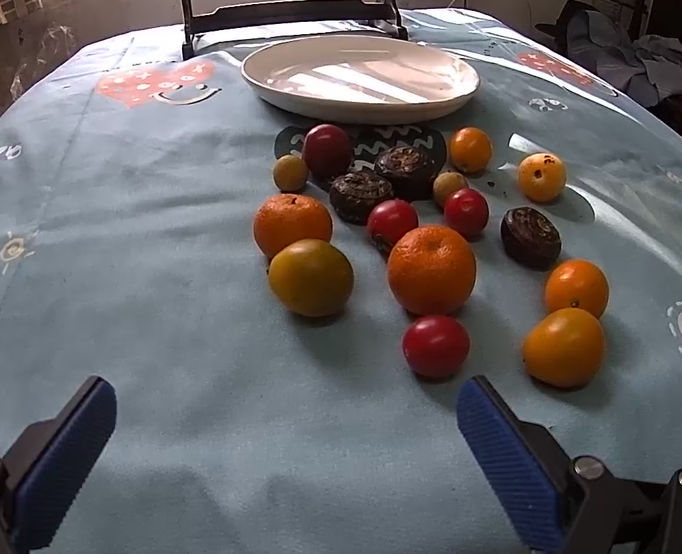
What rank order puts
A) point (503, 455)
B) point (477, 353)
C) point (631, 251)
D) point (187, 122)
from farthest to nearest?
point (187, 122), point (631, 251), point (477, 353), point (503, 455)

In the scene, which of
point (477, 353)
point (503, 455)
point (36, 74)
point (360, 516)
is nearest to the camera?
point (503, 455)

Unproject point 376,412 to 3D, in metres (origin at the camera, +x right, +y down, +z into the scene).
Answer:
(0.016, 0.058, 0.175)

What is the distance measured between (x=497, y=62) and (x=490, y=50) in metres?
0.077

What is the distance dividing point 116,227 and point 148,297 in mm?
77

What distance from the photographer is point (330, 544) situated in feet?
0.417

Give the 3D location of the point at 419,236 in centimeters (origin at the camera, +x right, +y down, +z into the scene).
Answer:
(3.9, -1.9, 20.5)

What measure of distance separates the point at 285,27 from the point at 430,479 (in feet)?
2.387

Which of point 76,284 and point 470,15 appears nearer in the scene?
point 76,284

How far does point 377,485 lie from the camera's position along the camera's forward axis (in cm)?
14.7

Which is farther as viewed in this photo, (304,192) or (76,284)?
(304,192)

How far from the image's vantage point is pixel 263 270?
0.236 meters

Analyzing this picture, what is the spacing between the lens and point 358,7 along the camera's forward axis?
2.007 ft

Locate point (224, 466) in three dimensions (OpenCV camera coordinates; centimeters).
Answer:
(-4.4, 7.6, 15.1)

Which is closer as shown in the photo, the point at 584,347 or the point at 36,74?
the point at 584,347

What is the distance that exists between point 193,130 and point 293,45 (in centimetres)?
21.2

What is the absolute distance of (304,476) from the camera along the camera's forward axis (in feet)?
0.490

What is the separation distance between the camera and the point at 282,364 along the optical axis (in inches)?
7.59

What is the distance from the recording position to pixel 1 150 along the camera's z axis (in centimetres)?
32.2

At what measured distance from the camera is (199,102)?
1.322 feet

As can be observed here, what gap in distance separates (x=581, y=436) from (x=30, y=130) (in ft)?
1.780

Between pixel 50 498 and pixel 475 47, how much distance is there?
28.22 inches

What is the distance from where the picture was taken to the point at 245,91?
0.424m
